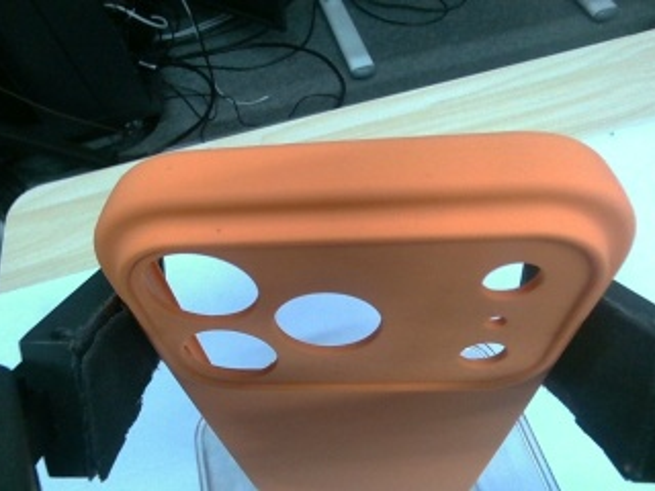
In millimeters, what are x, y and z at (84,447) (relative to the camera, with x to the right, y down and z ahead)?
(-38, 31, 67)

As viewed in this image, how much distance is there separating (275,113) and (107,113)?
0.453 m

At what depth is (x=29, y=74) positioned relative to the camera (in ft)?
3.222

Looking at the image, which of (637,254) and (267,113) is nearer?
(637,254)

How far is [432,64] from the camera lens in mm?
1313

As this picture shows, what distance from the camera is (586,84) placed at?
1.086 ft

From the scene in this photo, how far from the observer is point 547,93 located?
1.081 feet

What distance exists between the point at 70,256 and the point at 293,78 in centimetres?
116.0

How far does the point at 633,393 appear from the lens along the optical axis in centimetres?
7.0

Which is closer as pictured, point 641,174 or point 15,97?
point 641,174

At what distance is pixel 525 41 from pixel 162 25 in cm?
106.5

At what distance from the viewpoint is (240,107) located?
4.227 ft

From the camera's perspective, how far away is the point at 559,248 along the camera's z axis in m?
0.057

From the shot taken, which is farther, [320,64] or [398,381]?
[320,64]

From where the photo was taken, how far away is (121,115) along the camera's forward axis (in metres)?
1.176

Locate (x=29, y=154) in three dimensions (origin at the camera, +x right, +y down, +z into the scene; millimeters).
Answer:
(-767, -235, 1095)
